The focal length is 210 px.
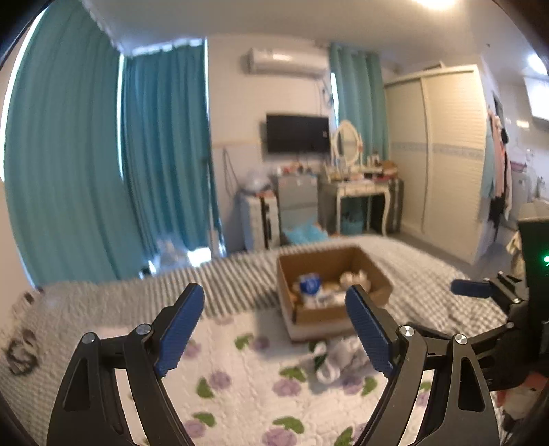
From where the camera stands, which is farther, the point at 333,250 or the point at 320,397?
the point at 333,250

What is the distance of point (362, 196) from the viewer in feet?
7.98

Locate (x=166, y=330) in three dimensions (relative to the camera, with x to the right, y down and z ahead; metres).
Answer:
(-0.043, 0.040, 0.071)

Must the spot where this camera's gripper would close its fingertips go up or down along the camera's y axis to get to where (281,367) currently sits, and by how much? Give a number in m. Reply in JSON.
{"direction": "down", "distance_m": 0.212}

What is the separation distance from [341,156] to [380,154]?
66.0 centimetres

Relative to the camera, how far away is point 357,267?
0.52 metres

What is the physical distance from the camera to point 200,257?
6.917 feet

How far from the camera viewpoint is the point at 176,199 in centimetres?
199.0

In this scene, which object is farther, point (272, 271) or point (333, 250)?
point (272, 271)

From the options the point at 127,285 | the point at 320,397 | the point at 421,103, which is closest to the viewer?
the point at 320,397

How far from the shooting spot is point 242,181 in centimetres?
209.1

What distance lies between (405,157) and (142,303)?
2899 mm

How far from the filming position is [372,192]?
6.756 ft

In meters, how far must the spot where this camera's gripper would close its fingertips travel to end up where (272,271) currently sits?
0.47

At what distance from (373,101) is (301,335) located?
9.462 ft

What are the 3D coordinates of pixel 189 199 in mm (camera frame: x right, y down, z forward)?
(-842, -321, 2032)

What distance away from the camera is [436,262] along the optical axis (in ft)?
1.77

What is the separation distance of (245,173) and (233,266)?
1.61m

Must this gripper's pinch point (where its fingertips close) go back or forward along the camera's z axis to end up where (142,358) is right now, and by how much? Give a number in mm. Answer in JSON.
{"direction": "back", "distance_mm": 76}

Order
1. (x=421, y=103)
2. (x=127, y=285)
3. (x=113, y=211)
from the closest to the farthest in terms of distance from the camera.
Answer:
(x=127, y=285), (x=113, y=211), (x=421, y=103)

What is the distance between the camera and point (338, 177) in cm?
208.4

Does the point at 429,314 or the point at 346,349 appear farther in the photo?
the point at 429,314

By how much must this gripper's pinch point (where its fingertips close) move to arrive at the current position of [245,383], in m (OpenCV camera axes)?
(-0.045, 0.227, 0.165)

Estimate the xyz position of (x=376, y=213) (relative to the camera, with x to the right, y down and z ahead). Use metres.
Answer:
(1.293, -0.216, 2.406)

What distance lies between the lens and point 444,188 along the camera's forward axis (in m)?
1.72

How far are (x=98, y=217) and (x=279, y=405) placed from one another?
1.62 metres

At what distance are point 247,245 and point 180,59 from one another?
2.14m
